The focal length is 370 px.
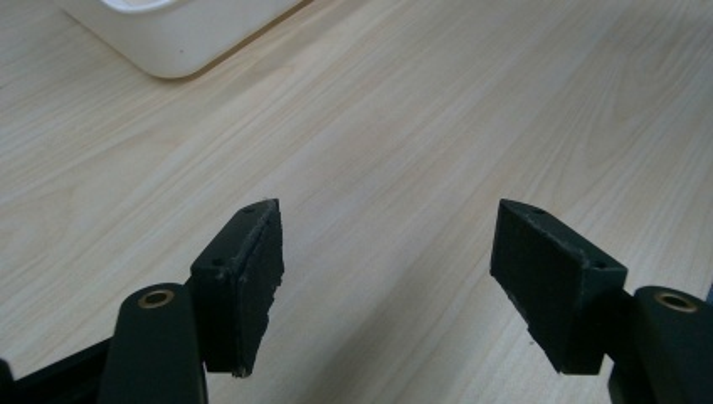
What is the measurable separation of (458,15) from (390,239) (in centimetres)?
17.6

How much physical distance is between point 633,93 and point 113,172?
29.6 cm

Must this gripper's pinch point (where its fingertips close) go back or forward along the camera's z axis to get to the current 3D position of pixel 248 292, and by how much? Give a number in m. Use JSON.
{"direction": "back", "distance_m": 0.041}

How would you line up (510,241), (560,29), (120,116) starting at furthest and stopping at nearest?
(560,29), (120,116), (510,241)

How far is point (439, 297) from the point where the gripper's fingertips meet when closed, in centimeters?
6.0

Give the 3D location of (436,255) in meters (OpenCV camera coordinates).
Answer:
(0.037, 0.024, 0.164)

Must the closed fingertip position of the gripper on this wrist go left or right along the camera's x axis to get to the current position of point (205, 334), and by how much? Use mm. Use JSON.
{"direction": "left", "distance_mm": 39}

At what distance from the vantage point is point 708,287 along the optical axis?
0.524ft

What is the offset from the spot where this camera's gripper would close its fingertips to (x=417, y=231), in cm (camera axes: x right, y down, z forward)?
(1.9, 0.7, 5.7)

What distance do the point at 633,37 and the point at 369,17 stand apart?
0.588ft

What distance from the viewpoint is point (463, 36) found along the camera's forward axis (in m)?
0.240

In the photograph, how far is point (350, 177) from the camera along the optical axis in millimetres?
183

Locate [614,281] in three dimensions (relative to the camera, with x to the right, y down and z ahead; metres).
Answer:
(0.049, 0.015, 0.068)

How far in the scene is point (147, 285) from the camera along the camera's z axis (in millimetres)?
154

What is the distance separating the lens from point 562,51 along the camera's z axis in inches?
9.26

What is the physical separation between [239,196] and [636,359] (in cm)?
15.7

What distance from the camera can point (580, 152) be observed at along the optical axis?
195mm

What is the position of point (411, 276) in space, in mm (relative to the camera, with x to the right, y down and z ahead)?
(25, 33, 159)

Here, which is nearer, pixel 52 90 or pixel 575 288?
pixel 575 288

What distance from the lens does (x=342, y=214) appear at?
0.173 m

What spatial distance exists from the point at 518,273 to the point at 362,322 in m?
0.077

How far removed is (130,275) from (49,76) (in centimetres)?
14.4

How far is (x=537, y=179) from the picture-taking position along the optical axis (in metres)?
0.186

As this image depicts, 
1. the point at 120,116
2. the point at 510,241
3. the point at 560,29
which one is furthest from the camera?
the point at 560,29

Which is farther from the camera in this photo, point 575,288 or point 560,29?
point 560,29

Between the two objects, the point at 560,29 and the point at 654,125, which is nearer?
the point at 654,125

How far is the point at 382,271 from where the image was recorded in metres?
0.160
